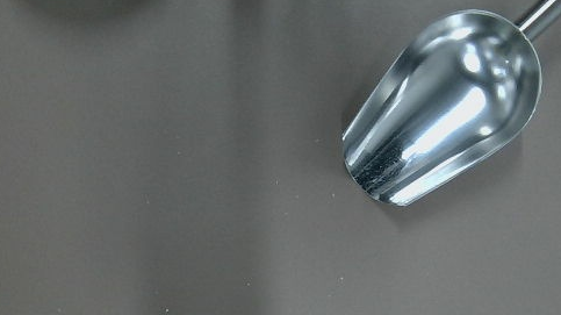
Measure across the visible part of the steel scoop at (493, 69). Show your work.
Physical size ≈ 8.7 cm
Edge pixels: (443, 19), (533, 109)
Size in the image = √((533 − 443)² + (109 − 19)²) = 127 px
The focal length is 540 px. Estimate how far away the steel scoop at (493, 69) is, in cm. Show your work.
Depth = focal length × physical size ÷ size in the image = 540 × 8.7 ÷ 127 = 37.0 cm
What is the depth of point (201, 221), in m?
0.404
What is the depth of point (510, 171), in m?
0.399
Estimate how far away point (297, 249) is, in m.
0.403
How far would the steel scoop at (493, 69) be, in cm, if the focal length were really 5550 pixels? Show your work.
Depth = focal length × physical size ÷ size in the image = 5550 × 8.7 ÷ 127 = 380.2 cm
